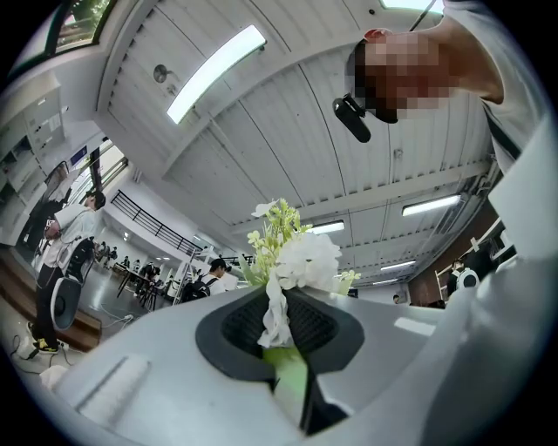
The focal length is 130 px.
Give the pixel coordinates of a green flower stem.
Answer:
[292, 374]

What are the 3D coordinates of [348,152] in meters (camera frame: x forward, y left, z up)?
(1.474, -0.940, 0.884)

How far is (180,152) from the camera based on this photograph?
1.502 metres

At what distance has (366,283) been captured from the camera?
179.33 inches

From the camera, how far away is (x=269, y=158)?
1710mm

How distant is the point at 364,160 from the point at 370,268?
4323 mm

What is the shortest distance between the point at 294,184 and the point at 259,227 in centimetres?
118.5

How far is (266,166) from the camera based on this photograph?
1.827m

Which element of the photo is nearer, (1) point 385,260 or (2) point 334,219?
(2) point 334,219

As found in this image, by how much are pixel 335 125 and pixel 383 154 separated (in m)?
0.797

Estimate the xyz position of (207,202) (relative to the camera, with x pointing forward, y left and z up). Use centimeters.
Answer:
(264.0, 148.0, 39.4)

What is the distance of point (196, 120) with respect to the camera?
4.309 feet

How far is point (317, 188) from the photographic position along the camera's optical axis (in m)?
1.998

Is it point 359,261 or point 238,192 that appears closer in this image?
point 238,192

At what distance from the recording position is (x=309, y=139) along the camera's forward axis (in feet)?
4.698

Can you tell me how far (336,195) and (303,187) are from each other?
57.6 cm

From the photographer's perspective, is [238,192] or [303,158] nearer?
[303,158]

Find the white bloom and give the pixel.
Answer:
(300, 260)

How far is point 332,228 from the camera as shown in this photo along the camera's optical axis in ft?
6.951
